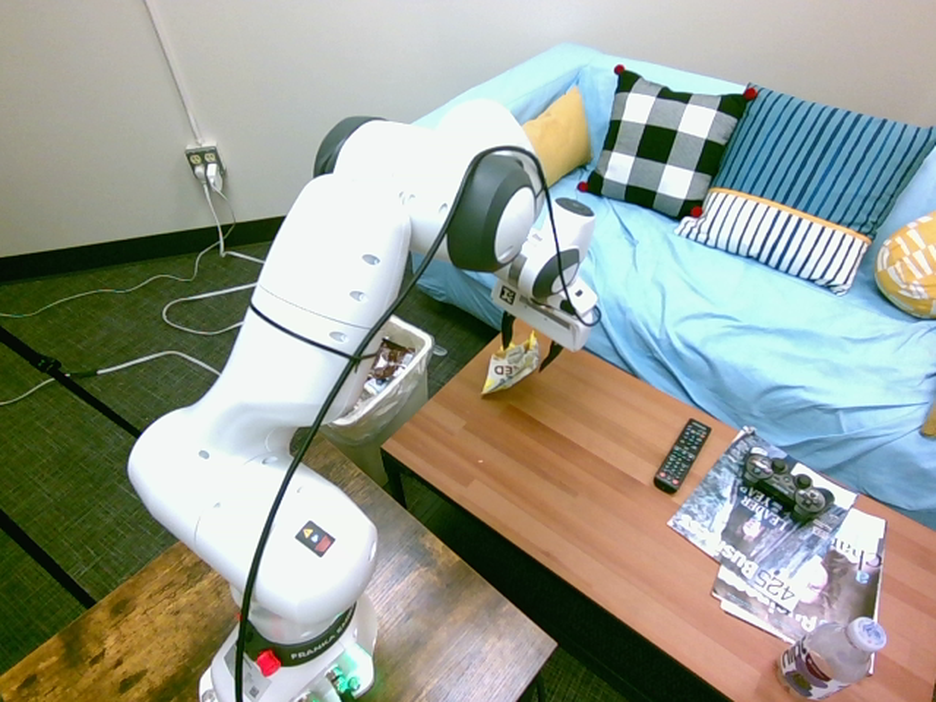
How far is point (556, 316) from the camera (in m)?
1.017
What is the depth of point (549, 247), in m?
0.854
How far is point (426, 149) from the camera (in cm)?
48.5
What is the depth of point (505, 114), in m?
0.560
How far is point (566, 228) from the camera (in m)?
0.875
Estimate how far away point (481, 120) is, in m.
0.554
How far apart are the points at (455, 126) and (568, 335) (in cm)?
53.1
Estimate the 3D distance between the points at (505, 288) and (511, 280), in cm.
17.4
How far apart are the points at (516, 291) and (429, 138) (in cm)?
57.4
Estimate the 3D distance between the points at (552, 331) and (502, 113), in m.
0.529
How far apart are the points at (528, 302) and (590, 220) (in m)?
0.205
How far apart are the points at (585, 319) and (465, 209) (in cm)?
56.9
